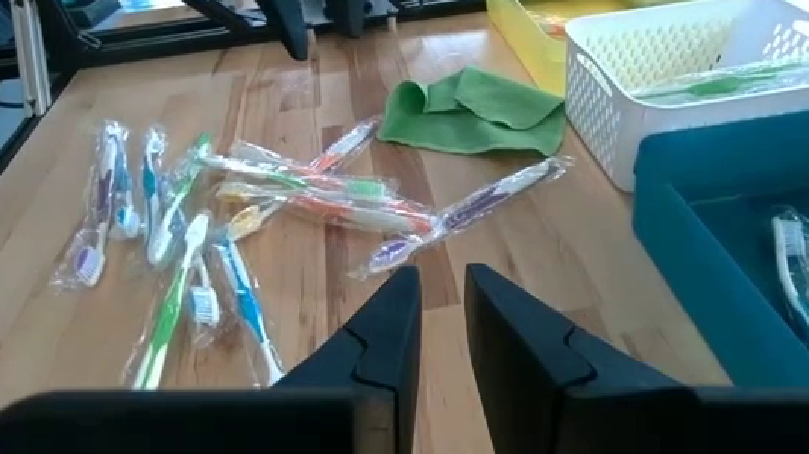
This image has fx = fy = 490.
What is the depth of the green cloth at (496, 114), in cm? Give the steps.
Actual span: about 16.5 cm
Edges: (388, 99), (563, 124)
Span in the image = sqrt((563 - 388)^2 + (124 - 99)^2) = 177 px
Depth = focal length * actual span / span in the image = 490 * 16.5 / 177 = 45.7 cm
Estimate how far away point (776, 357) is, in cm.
22.8
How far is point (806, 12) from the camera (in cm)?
38.8
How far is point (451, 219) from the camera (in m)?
0.376
